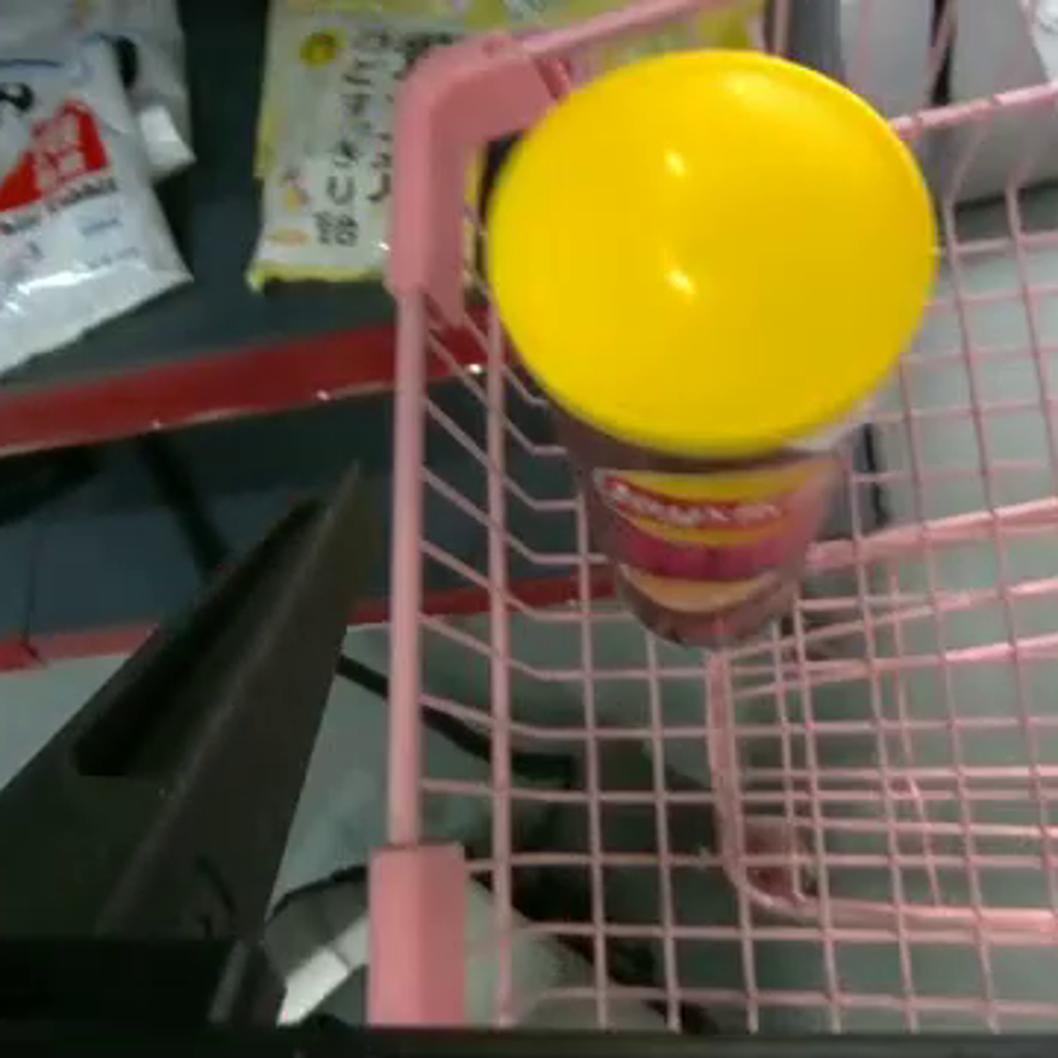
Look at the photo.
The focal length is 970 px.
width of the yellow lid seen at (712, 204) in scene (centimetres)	6.7
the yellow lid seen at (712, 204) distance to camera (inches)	5.6
